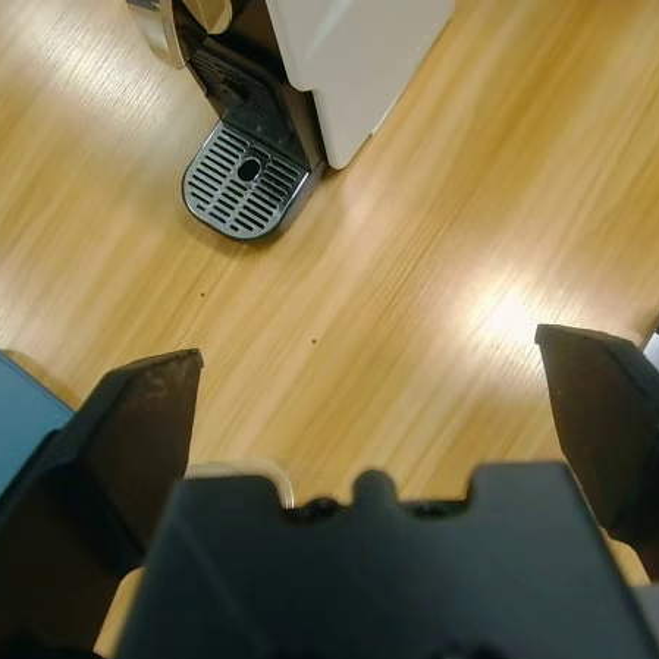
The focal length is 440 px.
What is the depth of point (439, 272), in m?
0.342
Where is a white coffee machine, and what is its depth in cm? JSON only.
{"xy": [300, 77], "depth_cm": 23.5}
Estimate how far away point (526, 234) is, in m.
0.342
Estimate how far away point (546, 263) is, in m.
0.339
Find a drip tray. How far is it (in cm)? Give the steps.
Position in the image: (241, 187)
Edge pixels: (193, 161), (291, 214)
Apparent size = √((291 - 193)² + (214 - 161)²) = 111 px
Real size ≈ 8.6 cm
Depth = focal length · real size / apparent size = 440 · 8.6 / 111 = 34.1 cm
